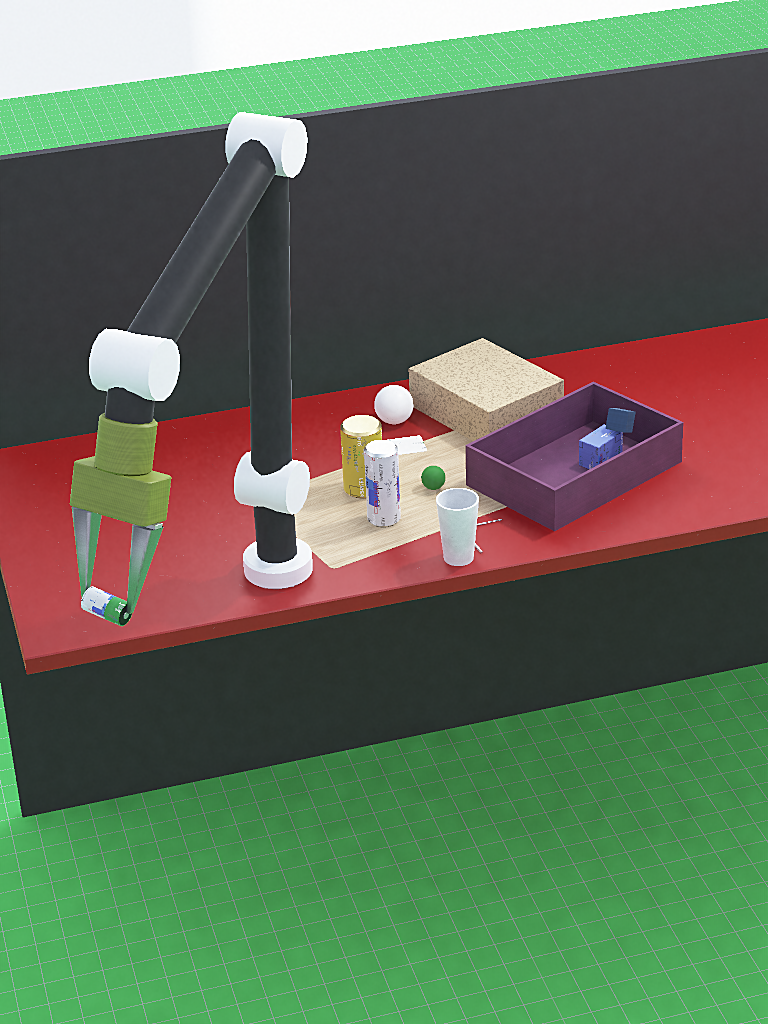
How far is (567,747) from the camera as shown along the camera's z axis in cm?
434.1

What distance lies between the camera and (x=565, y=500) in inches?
131.58

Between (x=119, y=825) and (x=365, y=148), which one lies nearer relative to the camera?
(x=365, y=148)

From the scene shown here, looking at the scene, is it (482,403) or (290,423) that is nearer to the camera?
(290,423)

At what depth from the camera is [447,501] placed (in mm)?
3273

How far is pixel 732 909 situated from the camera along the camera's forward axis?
3.92 meters

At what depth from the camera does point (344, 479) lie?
345.9 centimetres

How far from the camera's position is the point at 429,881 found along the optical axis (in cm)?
401.3

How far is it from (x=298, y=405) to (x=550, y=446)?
46.3 centimetres

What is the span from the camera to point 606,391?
11.762ft

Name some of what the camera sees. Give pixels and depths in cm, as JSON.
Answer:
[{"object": "ball", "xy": [393, 404], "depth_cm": 362.0}, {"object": "can", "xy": [382, 483], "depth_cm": 333.5}]

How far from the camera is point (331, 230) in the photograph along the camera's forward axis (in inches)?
148.08

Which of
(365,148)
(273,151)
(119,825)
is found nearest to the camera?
(273,151)

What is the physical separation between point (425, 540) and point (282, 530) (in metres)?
0.26

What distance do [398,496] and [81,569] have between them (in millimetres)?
706

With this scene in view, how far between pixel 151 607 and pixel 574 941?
1.14 meters

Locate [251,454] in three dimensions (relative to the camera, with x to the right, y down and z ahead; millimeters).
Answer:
(-196, -85, 3171)

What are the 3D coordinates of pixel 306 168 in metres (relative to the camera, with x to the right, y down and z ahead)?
(-0.134, -0.592, 3.688)
